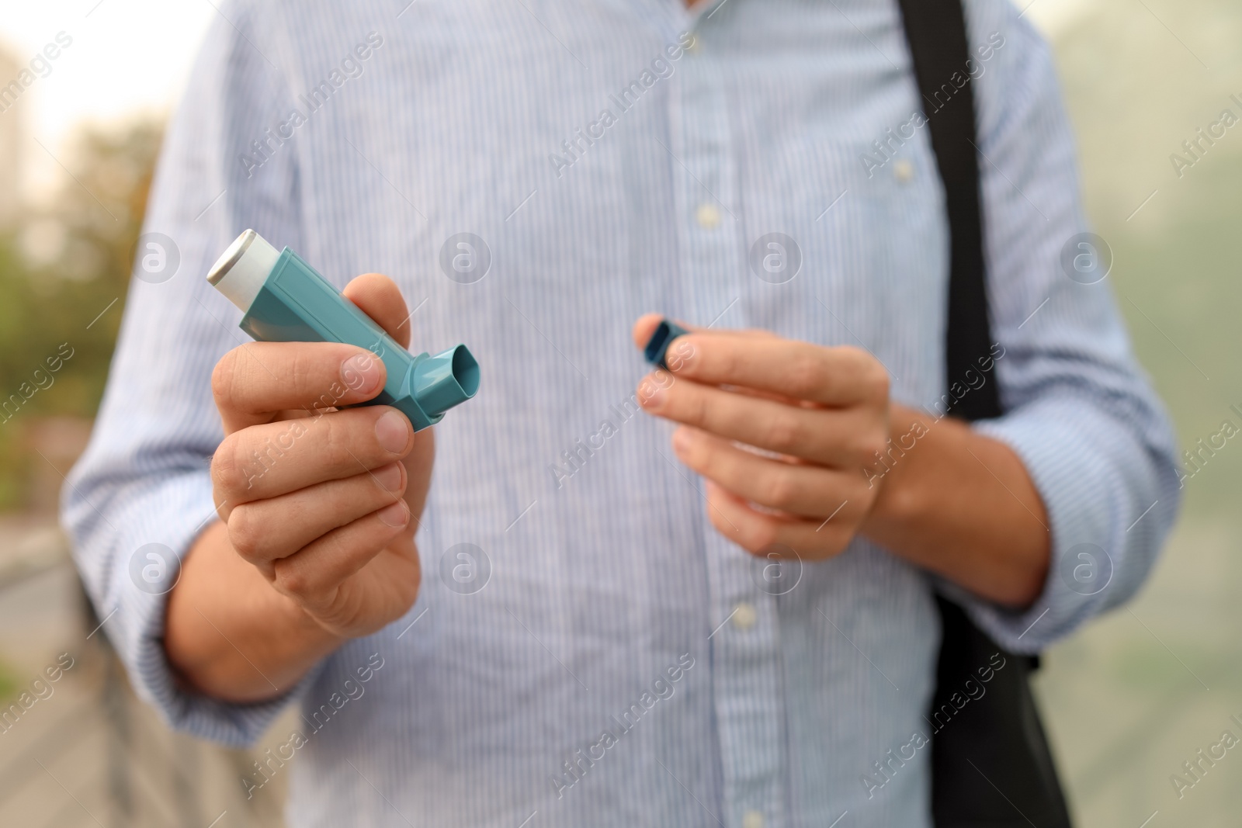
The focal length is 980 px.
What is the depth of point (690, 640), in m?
0.426
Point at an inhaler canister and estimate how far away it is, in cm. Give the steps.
Location: (337, 319)
Edge pixels: (220, 257), (463, 401)
Apparent span = sqrt((463 - 220)**2 + (401 - 257)**2) = 282 px
True span ~ 8.6 cm
Distance = focal length * true span / apparent span = 980 * 8.6 / 282 = 29.9 cm
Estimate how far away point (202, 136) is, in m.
0.438
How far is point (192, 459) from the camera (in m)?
0.424
